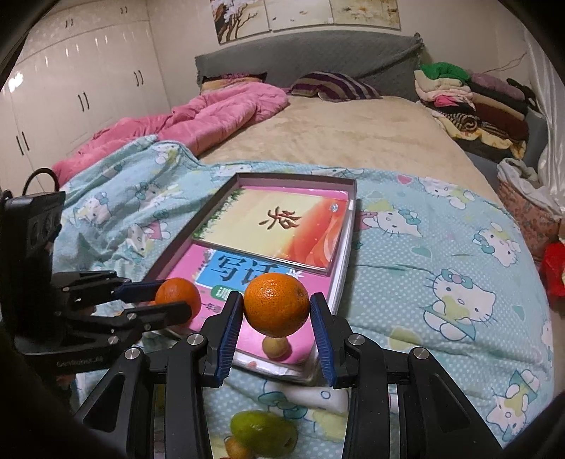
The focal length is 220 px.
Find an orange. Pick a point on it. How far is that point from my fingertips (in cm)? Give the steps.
Where the fingertips would meet: at (280, 302), depth ≈ 12.9 cm
Orange: at (276, 305), depth ≈ 10.7 cm
Ahead = object depth - fingertip depth = 10.7 - 12.9 = -2.2 cm
Right of the fingertips ≈ -0.2 cm
Down from the fingertips ≈ -0.4 cm
Straight-line distance = sqrt(ahead^2 + right^2 + down^2) = sqrt((-2.2)^2 + (-0.2)^2 + (-0.4)^2) = 2.2 cm
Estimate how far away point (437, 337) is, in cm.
15.0
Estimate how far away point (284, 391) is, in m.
0.14
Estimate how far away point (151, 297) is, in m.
0.17
